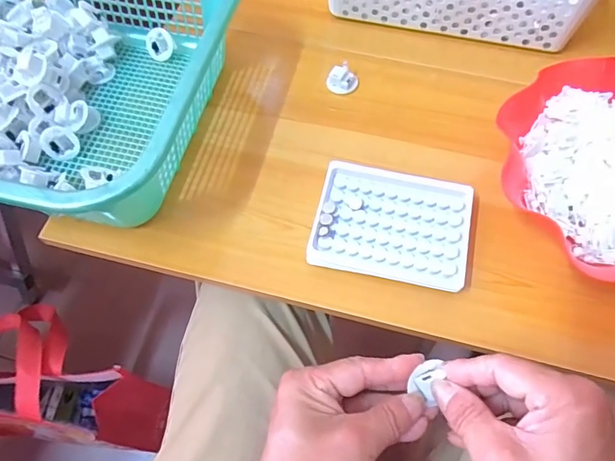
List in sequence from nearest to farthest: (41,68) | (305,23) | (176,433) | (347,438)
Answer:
1. (347,438)
2. (176,433)
3. (41,68)
4. (305,23)

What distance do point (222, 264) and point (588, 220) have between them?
32.3 cm

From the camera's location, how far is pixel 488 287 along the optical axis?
386 mm

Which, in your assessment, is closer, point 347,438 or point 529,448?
point 529,448

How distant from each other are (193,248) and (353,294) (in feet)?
0.493

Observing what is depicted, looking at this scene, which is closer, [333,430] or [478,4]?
[333,430]

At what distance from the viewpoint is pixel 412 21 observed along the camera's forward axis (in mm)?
513

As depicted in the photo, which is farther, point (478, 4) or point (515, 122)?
point (478, 4)

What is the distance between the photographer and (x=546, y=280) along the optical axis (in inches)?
14.90

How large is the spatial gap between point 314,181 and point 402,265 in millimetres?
122

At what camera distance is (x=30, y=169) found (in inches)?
16.92

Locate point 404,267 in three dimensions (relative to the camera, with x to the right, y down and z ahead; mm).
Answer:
(81, 31, 379)

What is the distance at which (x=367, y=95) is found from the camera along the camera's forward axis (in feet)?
1.615

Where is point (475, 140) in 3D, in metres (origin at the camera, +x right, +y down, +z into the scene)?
(0.167, -0.090, 0.450)

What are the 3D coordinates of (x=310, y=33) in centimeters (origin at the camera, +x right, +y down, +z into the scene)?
(0.3, -23.0, 53.4)

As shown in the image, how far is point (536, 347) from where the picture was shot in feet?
1.212

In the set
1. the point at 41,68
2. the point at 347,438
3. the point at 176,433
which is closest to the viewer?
the point at 347,438

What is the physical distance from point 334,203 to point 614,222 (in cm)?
23.8

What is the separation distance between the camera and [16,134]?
0.454 m

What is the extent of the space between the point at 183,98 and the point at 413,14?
0.966 ft

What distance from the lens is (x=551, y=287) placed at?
1.233ft

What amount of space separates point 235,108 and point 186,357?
0.256m

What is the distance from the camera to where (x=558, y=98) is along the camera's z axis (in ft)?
1.361
